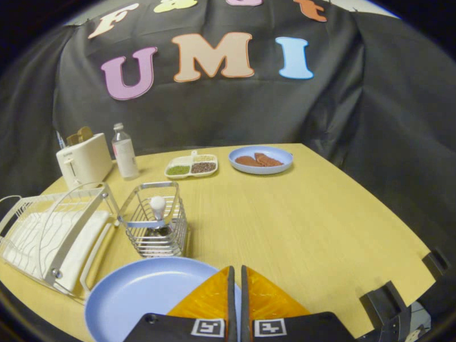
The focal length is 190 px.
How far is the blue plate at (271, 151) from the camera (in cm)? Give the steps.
True size ~ 20.0 cm
Opposite edges: (229, 160), (292, 160)
Size in pixels = 292 - 229 = 63 px
Depth = focal length * true size / size in pixels = 190 * 20.0 / 63 = 60.3 cm
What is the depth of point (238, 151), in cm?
61.7
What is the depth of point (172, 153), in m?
0.691
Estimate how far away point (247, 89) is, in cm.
68.0
